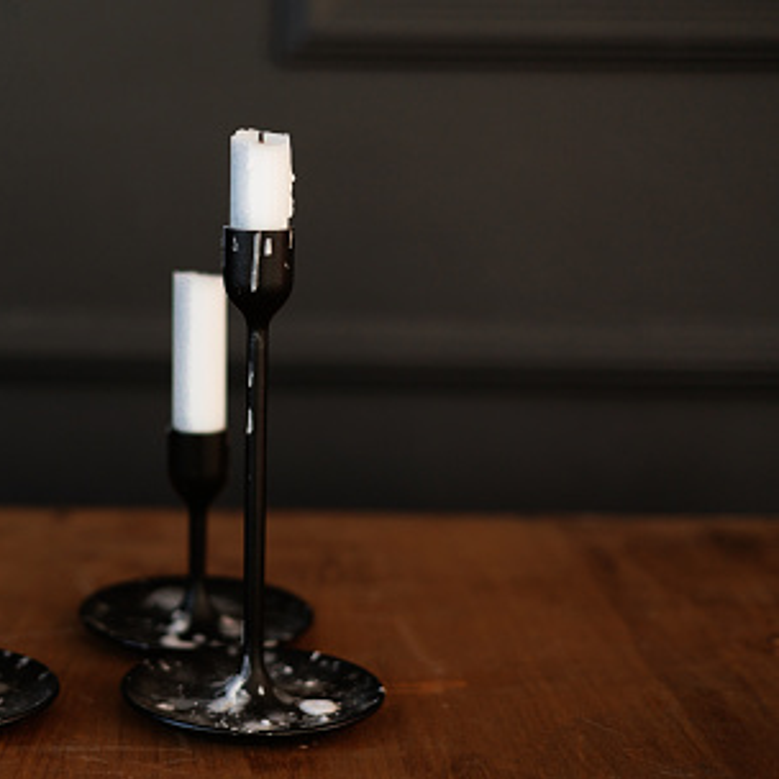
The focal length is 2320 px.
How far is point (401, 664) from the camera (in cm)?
94.2
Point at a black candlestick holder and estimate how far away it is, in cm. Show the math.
Pixel: (252, 670)
Edges: (252, 736), (257, 234)
Apparent size = √((257 - 252)² + (736 - 234)²) = 502 px
True size ≈ 19.0 cm
Distance = focal length × true size / apparent size = 2320 × 19.0 / 502 = 87.8 cm
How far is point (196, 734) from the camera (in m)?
0.857
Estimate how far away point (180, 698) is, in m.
0.884
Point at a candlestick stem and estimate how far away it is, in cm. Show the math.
Pixel: (254, 498)
Edges: (252, 675), (254, 321)
Apparent size = √((254 - 252)² + (675 - 321)²) = 354 px
True size ≈ 13.1 cm
Distance = focal length × true size / apparent size = 2320 × 13.1 / 354 = 85.9 cm
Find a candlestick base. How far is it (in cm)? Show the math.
Pixel: (247, 705)
Edges: (124, 690), (383, 698)
Apparent size = √((383 - 124)² + (698 - 690)²) = 259 px
True size ≈ 9.9 cm
Distance = focal length × true size / apparent size = 2320 × 9.9 / 259 = 88.7 cm
